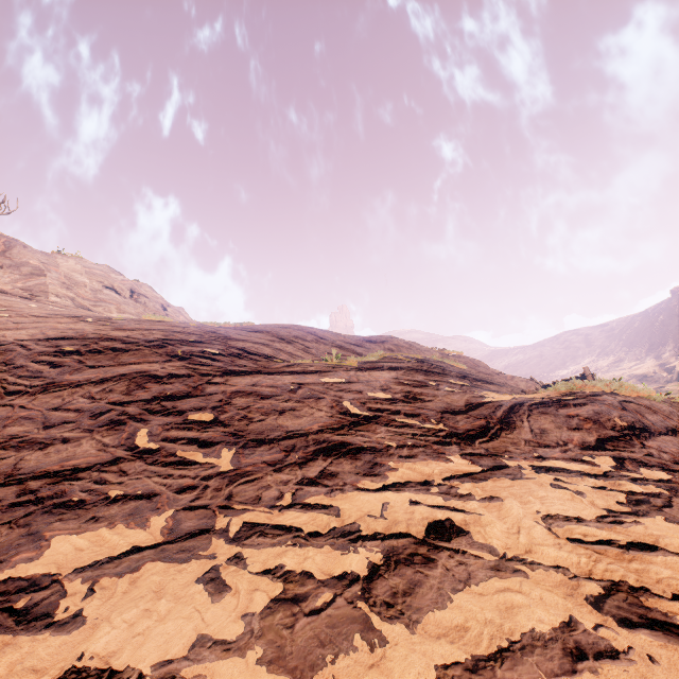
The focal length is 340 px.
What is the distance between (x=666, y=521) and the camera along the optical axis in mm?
2549

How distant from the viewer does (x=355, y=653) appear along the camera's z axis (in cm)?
156

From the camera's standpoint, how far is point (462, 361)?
17859 millimetres

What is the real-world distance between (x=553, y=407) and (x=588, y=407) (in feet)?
1.45

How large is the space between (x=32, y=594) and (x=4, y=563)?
0.54 meters

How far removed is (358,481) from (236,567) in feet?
4.77

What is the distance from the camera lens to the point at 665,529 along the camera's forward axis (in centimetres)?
241

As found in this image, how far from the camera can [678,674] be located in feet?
4.45

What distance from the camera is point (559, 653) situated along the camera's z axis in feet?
4.86

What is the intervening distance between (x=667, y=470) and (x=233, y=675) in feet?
15.5

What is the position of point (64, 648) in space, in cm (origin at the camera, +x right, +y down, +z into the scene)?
(-141, 158, 173)

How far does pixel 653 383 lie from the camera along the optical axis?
64.2 m

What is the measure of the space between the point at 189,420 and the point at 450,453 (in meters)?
3.67

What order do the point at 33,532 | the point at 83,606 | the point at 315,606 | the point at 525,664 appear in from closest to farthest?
1. the point at 525,664
2. the point at 315,606
3. the point at 83,606
4. the point at 33,532

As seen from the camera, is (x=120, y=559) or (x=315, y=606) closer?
(x=315, y=606)

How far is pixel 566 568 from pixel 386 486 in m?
1.50

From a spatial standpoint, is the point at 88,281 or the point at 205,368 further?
the point at 88,281

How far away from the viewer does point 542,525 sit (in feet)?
8.14

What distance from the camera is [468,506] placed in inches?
110

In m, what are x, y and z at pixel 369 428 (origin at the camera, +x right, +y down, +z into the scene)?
(0.43, 1.27, 4.86)

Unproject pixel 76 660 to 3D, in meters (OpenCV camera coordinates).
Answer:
(-1.25, 1.53, 1.62)

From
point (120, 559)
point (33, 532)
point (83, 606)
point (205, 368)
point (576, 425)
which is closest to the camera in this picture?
point (83, 606)

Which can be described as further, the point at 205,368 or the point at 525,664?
the point at 205,368
